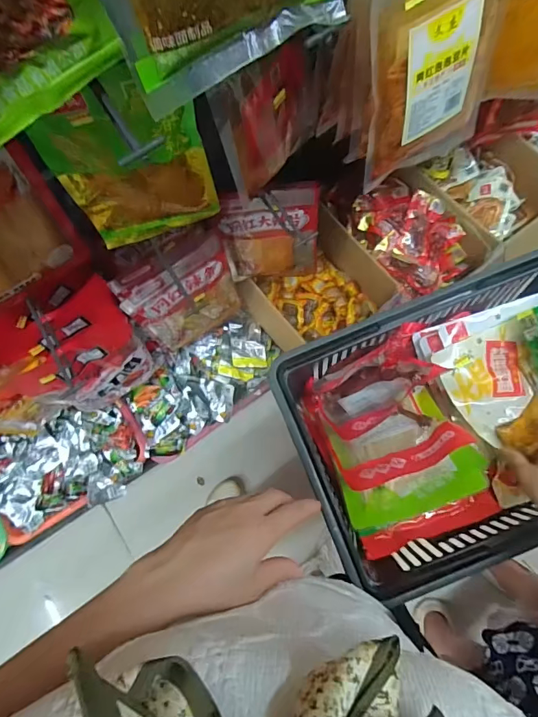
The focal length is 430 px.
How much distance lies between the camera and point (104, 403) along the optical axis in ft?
3.35

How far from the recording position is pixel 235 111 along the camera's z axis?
439 mm

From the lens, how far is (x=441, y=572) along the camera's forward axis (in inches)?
19.81

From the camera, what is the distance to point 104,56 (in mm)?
310

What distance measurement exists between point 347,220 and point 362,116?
1.690 feet

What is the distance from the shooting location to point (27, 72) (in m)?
0.29

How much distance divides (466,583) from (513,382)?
2.493 ft

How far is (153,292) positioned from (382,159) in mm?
379

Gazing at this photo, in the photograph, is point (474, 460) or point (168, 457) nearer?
point (474, 460)

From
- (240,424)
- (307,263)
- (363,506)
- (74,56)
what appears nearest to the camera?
(74,56)

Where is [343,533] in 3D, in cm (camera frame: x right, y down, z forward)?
(8.8, 20.7, 51.2)

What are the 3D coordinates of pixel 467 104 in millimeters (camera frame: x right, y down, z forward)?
(246, -315, 535)

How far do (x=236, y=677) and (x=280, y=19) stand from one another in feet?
1.29

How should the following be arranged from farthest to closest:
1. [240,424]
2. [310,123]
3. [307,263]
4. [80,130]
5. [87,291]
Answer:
1. [240,424]
2. [307,263]
3. [87,291]
4. [310,123]
5. [80,130]

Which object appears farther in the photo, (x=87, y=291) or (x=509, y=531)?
(x=87, y=291)

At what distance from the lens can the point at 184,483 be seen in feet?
4.44

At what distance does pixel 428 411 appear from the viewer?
23.73 inches

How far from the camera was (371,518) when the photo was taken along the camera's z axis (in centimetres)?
50.3

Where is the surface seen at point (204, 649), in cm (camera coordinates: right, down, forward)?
(-2.9, 13.2, 19.6)

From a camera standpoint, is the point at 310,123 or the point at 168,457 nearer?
the point at 310,123

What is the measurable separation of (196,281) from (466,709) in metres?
0.64

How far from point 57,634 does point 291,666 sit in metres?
0.18

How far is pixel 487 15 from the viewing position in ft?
1.49
